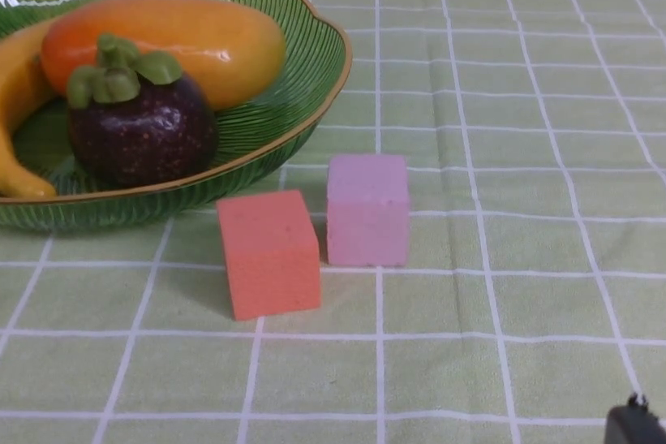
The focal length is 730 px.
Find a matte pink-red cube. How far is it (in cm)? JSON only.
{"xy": [368, 194], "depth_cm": 29.8}
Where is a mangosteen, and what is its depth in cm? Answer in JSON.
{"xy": [141, 117], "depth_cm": 31.1}
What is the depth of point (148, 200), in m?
0.303
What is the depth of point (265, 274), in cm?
28.2
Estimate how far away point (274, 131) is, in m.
0.388
